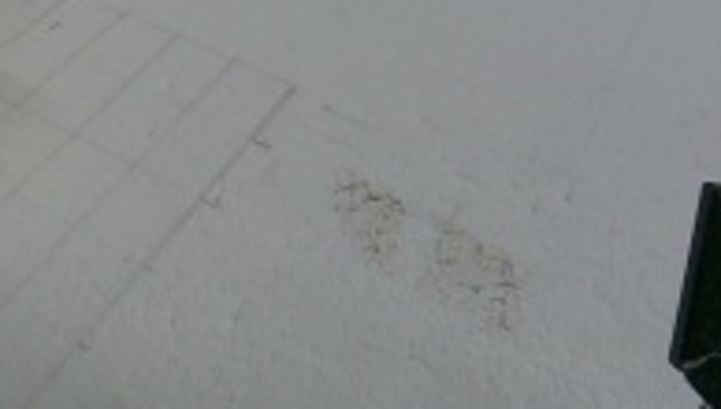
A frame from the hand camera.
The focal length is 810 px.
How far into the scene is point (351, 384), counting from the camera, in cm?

16.9cm

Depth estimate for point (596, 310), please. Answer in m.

0.192m

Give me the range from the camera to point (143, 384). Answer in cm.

16.1cm

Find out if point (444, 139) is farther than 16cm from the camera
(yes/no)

yes

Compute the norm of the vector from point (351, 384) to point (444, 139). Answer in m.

0.078m

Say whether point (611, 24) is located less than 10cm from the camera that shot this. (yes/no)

no

